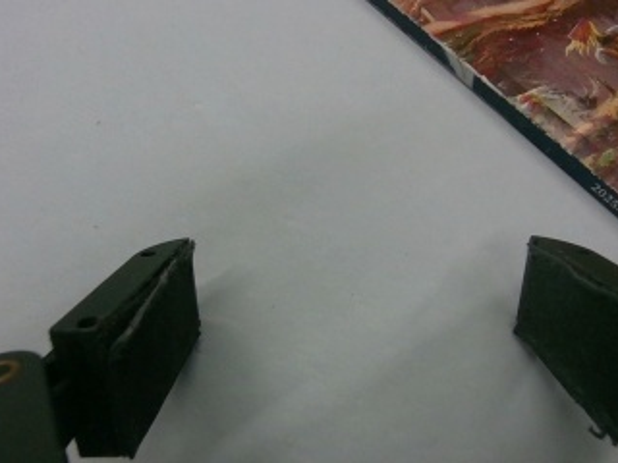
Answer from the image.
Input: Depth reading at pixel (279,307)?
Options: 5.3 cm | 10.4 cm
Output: 10.4 cm
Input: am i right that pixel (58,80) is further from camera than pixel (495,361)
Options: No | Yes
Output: Yes
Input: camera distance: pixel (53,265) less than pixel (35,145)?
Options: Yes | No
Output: Yes
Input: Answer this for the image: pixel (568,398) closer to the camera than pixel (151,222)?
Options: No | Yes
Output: Yes
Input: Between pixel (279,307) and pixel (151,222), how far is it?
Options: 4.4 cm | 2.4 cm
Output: 4.4 cm
